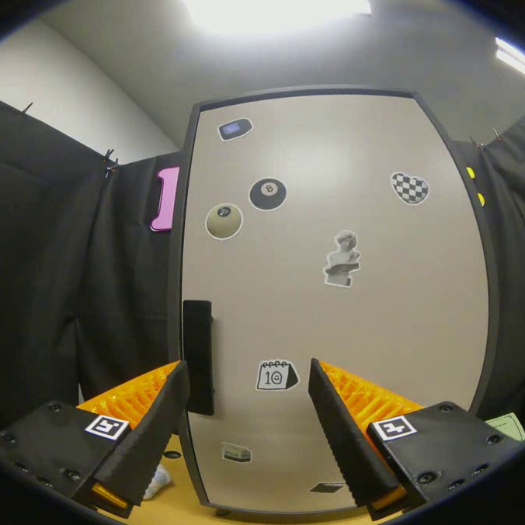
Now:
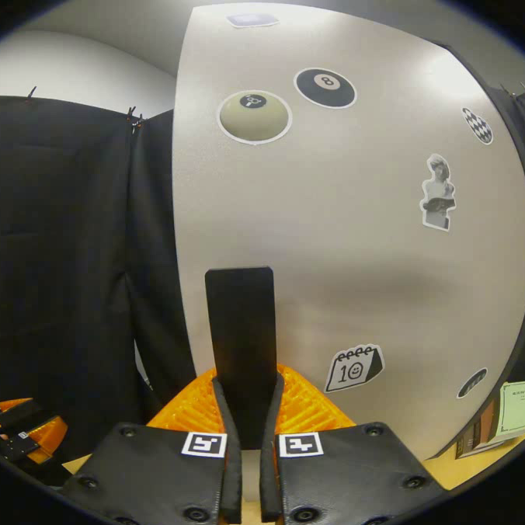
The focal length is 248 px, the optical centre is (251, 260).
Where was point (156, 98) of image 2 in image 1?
[132, 148]
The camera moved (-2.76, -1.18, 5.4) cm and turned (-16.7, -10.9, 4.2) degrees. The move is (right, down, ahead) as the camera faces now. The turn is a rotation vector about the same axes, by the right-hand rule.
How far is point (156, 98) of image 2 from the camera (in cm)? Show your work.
In image 1: (132, 148)
Lens distortion: too large to triangulate
Depth by eye ≈ 171.7 cm
